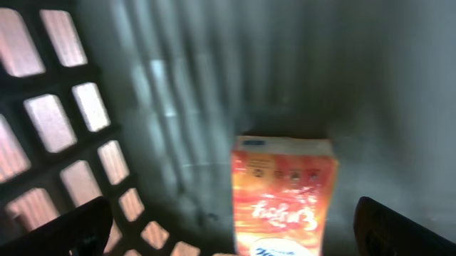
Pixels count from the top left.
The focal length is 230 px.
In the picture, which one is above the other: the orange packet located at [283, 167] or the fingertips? the orange packet located at [283, 167]
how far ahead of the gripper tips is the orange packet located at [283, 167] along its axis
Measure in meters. ~0.020 m
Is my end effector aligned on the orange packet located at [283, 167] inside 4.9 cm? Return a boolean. true
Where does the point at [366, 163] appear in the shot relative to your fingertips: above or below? above
